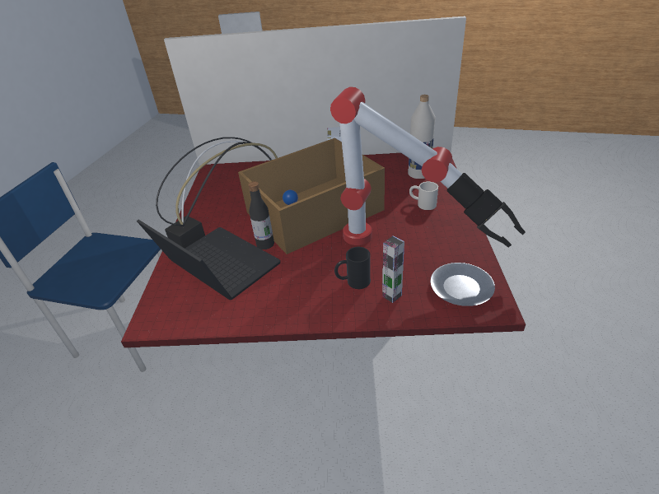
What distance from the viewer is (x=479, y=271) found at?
1.30m

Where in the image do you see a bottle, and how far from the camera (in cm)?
(260, 219), 139.4 cm

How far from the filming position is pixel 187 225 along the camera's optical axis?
59.09 inches

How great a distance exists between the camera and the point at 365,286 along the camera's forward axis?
4.259ft

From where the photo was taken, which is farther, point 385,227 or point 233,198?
point 233,198

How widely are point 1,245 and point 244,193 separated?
1.01 metres

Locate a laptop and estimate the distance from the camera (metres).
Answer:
(221, 258), 1.430 metres

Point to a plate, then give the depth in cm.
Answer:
(462,284), 127.9 cm

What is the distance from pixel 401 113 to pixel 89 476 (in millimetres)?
1881

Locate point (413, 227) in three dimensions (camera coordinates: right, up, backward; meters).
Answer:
(0.281, 0.065, -1.507)

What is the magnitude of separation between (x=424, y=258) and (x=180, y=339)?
746mm

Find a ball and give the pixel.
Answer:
(290, 197)

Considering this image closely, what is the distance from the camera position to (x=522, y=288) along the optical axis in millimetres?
2347

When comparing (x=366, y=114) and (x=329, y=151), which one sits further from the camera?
(x=329, y=151)

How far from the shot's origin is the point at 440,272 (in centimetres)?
130.9

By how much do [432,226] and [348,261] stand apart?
40.1cm

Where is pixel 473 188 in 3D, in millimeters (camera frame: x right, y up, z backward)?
(398, 163, -1240)

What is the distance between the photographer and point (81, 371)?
2.12 meters

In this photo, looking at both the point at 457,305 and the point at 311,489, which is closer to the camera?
the point at 457,305

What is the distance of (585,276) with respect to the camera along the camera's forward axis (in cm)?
238.6

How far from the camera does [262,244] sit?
145.8 cm
